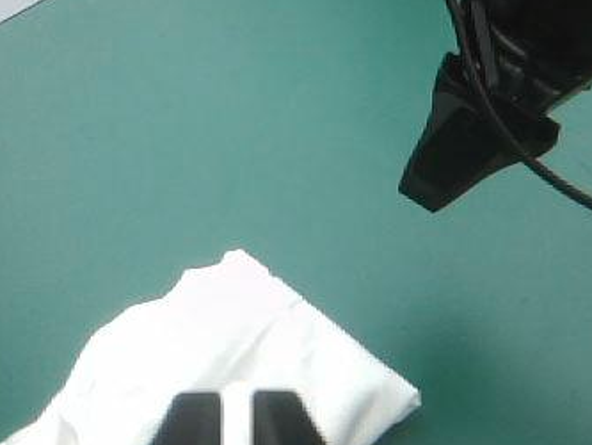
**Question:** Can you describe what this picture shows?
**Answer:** A crumpled piece of white fabric lies on a green surface, with a black mechanical part and a cable at the upper right and two dark gripper tips at the bottom edge.

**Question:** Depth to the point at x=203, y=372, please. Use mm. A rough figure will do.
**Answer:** 491 millimetres

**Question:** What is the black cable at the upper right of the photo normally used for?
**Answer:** A cable like that is normally used to carry power or signals.

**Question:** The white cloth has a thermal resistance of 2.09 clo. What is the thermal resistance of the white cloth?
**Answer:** The white cloth has a thermal resistance of 2.09 clo.

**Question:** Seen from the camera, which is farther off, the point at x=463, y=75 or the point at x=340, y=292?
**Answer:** The point at x=340, y=292

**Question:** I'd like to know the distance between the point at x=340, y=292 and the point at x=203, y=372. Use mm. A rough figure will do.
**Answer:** 106 millimetres

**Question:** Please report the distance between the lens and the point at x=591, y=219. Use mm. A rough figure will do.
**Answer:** 573 millimetres

